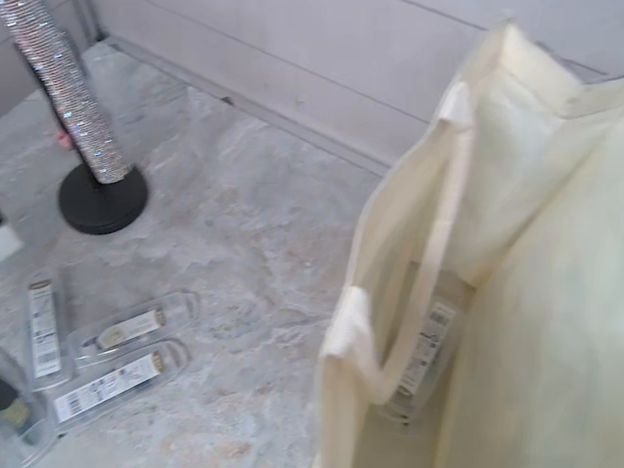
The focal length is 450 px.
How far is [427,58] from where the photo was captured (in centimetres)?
53.1

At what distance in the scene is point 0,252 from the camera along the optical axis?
0.952 feet

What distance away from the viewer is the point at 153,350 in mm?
480

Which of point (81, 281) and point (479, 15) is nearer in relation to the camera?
point (479, 15)

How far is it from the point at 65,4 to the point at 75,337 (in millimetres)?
549

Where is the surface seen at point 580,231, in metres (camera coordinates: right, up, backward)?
(0.205, -0.001, -0.355)

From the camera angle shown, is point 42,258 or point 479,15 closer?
point 479,15

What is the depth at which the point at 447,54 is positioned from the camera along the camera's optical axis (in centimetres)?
51.5

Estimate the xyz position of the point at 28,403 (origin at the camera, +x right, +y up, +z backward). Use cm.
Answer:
(-29.9, -16.7, -44.0)

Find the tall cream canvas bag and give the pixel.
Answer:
(570, 273)

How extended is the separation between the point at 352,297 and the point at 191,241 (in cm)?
39.3

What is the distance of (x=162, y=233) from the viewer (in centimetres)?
57.1

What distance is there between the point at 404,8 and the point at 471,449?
1.377 ft

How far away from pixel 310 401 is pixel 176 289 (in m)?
0.20

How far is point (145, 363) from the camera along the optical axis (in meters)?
0.47

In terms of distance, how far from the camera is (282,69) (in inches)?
25.64

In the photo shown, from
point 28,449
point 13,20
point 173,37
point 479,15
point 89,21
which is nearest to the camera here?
point 13,20

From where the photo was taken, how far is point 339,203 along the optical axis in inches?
24.12
